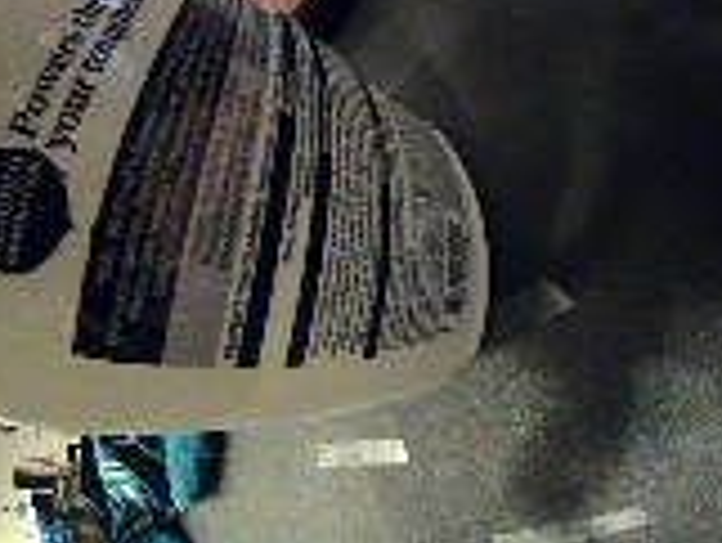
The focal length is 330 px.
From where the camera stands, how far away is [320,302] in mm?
57

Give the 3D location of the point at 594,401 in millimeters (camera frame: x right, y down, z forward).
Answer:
(66, 41, 83)

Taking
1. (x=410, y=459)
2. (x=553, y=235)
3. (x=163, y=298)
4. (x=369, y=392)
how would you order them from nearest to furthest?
(x=163, y=298) < (x=369, y=392) < (x=553, y=235) < (x=410, y=459)

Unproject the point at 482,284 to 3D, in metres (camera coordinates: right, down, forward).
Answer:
(0.038, 0.005, 0.103)

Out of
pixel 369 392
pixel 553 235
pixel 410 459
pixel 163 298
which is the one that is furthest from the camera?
pixel 410 459

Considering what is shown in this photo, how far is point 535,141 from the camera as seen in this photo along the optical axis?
105 millimetres

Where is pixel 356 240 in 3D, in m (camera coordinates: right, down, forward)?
(-0.001, -0.006, 0.063)

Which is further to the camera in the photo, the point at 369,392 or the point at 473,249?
the point at 473,249

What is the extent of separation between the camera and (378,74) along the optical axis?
0.549 ft

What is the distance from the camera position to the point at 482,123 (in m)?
0.121

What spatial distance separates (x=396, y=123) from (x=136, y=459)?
33.0 cm

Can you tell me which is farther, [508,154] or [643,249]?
[508,154]

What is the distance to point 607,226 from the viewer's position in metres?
0.087

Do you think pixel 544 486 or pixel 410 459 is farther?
pixel 410 459

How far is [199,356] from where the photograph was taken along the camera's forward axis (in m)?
0.043

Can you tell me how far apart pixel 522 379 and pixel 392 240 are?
67mm

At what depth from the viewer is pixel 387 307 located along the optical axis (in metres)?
0.070

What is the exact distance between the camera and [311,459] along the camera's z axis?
0.155m

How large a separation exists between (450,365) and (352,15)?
237mm

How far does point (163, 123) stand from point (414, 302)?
0.198ft

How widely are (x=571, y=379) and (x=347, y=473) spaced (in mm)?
101

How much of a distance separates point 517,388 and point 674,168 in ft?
0.275

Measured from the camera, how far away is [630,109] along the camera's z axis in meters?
0.082
